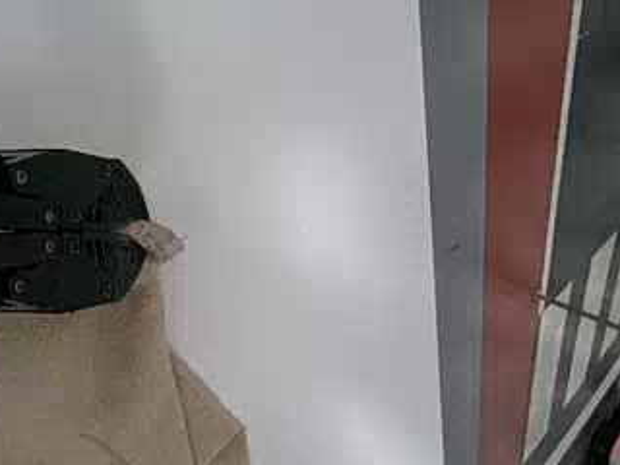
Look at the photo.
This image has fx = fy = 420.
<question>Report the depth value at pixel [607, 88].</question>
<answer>300.5 centimeters.</answer>
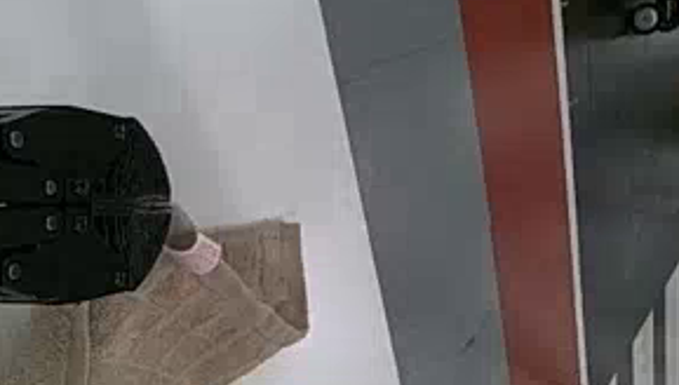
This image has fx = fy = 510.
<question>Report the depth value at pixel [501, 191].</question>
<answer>229.3 centimeters.</answer>
